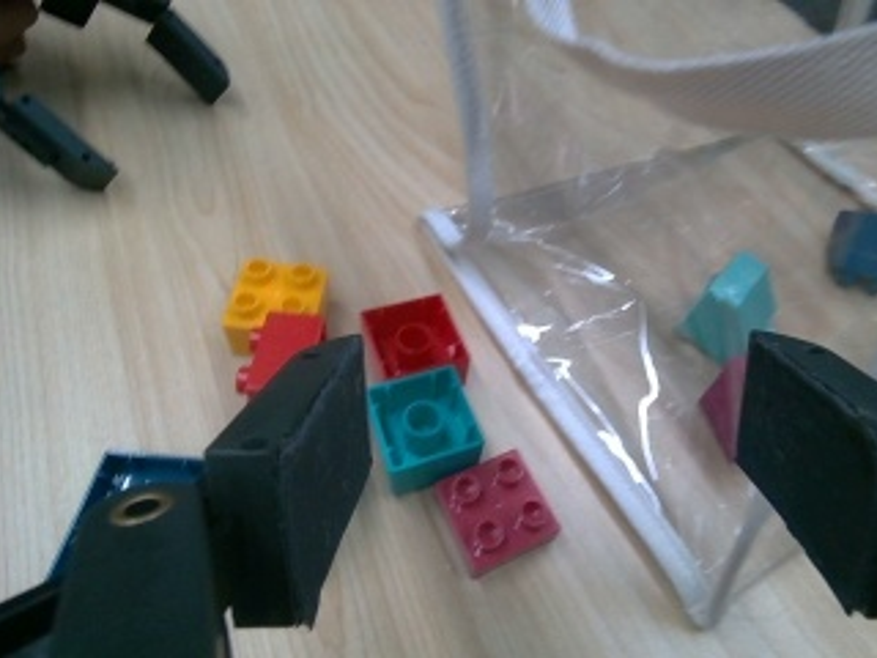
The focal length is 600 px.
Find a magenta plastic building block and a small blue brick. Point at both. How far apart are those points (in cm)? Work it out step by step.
Magenta plastic building block: pixel (500, 516), depth ~ 19.1 cm
Small blue brick: pixel (428, 431), depth ~ 19.1 cm
Gap in the image plane ~ 3.5 cm
Depth gap = 19.1 - 19.1 = 0.0 cm
Straight-line distance = sqrt(gap in the image plane**2 + depth gap**2) = sqrt(3.5**2 + 0.0**2) = 3.5 cm
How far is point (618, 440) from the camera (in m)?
0.222
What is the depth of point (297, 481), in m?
0.069
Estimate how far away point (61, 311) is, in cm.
22.4
